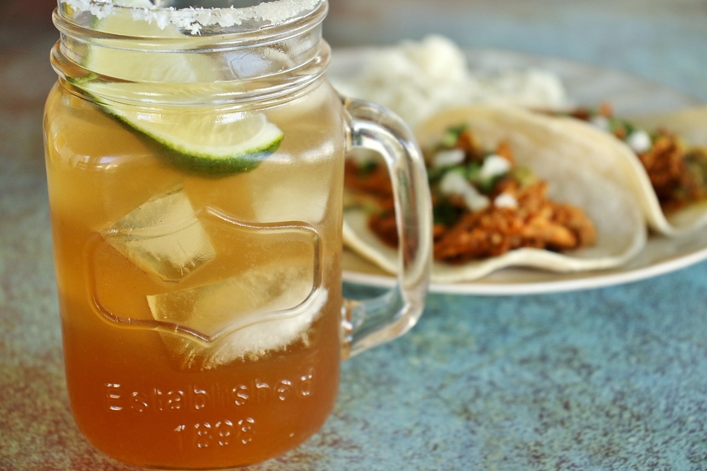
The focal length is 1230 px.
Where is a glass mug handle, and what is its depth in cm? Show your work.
Pixel: (409, 229)
Endpoints: (392, 114), (392, 339)
Apparent span = 339 - 114 = 225 px
Real span ~ 6.3 cm
Distance from the camera = focal length * real span / apparent span = 1230 * 6.3 / 225 = 34.4 cm
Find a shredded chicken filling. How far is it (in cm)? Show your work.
Pixel: (478, 183)
Endpoints: (345, 179), (593, 226)
Apparent span = sqrt((593 - 345)**2 + (226 - 179)**2) = 252 px
Real span ~ 9.2 cm
Distance from the camera = focal length * real span / apparent span = 1230 * 9.2 / 252 = 44.9 cm
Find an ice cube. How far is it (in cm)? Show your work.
Pixel: (240, 314)
Endpoints: (162, 336), (324, 289)
Apparent span = sqrt((324 - 162)**2 + (336 - 289)**2) = 169 px
Real span ~ 4.3 cm
Distance from the camera = focal length * real span / apparent span = 1230 * 4.3 / 169 = 31.3 cm
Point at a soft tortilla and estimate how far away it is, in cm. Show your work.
Pixel: (554, 165)
Endpoints: (346, 212), (634, 188)
Apparent span = sqrt((634 - 346)**2 + (212 - 188)**2) = 289 px
Real span ~ 11.0 cm
Distance from the camera = focal length * real span / apparent span = 1230 * 11.0 / 289 = 46.8 cm
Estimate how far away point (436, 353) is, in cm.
38.5
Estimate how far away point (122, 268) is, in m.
0.308
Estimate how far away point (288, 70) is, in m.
0.307
